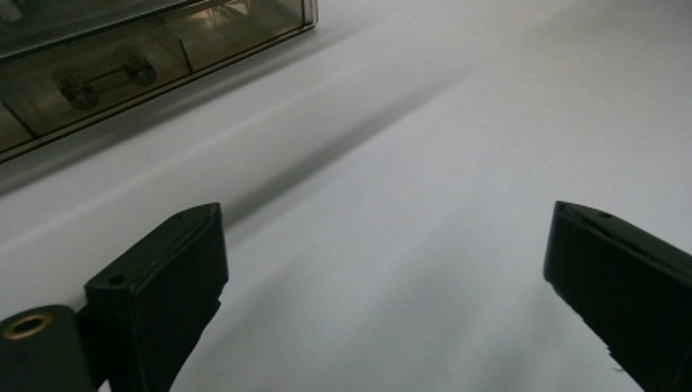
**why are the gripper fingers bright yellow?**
they aren't yellow, they're a very dark colour, close to black.

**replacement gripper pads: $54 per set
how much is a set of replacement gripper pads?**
$54 per set

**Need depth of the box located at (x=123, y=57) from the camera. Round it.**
roughly 15 cm

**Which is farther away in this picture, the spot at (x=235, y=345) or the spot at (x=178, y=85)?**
the spot at (x=178, y=85)

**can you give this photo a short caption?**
two dark gripper fingers reach over a plain white surface, with a see-through container in the corner.

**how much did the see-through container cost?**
i can't tell what it cost from a photo.

